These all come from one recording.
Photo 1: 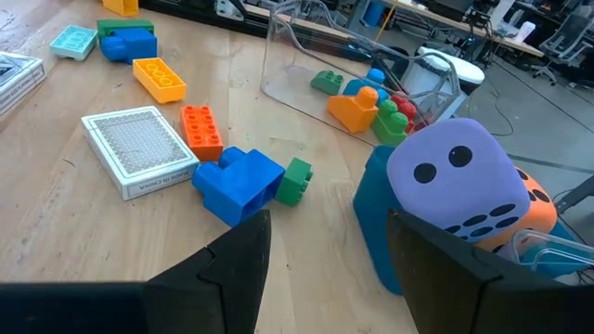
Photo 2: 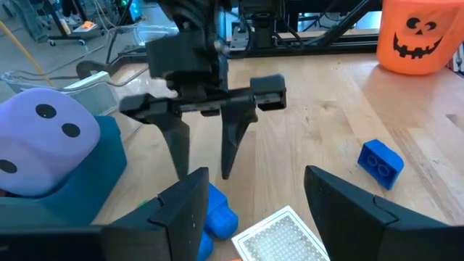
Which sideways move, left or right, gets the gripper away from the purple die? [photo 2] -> Right.
